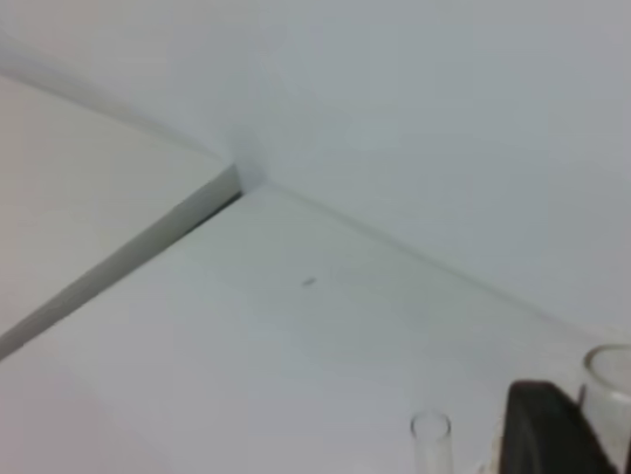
Between the spot at (16, 109) and the spot at (561, 355), the lens is nearest to the spot at (561, 355).
Between the spot at (112, 372) and the spot at (130, 5), the lens is nearest to the spot at (112, 372).
Between the spot at (485, 371) and the spot at (436, 249), the lens is nearest to the spot at (485, 371).
